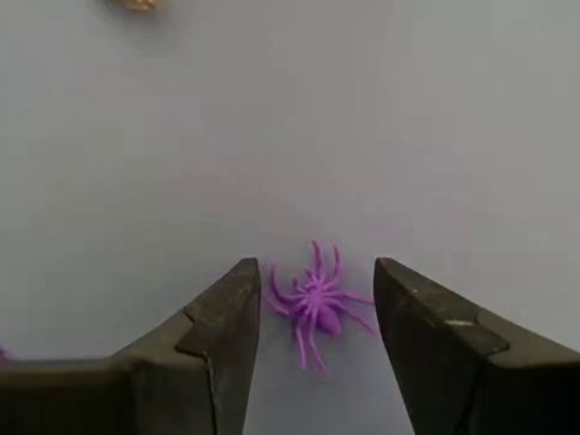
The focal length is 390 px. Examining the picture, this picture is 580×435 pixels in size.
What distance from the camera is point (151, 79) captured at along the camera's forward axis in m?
0.11

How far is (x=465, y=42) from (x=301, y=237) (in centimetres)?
9.1

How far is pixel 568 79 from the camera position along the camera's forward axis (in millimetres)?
143

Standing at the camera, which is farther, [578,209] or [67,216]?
[578,209]

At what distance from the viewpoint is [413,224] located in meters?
0.12

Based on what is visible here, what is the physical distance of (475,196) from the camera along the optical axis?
0.12 m

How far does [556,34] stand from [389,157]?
86mm

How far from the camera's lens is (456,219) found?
122 millimetres

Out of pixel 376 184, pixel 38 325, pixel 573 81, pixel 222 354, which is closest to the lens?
pixel 222 354

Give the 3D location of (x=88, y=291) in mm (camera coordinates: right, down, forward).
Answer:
(-50, 19, 96)

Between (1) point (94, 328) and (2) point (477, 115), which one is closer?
(1) point (94, 328)

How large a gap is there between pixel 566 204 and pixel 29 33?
172 millimetres

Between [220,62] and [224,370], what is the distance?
3.42 inches

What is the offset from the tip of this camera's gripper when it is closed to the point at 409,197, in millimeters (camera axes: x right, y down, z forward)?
(30, -24, 10)

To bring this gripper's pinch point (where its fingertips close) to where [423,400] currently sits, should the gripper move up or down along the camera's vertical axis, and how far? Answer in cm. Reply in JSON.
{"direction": "down", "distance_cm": 1.8}

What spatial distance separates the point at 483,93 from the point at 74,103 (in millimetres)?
128

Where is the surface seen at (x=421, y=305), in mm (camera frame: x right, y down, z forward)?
(26, 17, 78)

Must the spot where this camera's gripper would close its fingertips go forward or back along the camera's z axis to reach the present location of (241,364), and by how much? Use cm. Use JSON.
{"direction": "back", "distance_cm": 2.8}

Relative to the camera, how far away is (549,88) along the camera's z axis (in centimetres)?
14.0

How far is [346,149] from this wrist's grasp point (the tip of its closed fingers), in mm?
41

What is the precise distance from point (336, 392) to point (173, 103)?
0.09 metres

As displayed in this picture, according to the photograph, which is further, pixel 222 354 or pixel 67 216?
pixel 67 216

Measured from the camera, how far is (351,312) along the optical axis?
4.31 inches

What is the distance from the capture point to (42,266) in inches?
3.72

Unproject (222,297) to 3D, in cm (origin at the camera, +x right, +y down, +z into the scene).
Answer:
(-1.4, 1.6, 8.0)

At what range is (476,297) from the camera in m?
0.12

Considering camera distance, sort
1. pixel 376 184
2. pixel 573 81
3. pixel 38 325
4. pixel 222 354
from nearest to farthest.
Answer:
pixel 222 354, pixel 38 325, pixel 376 184, pixel 573 81
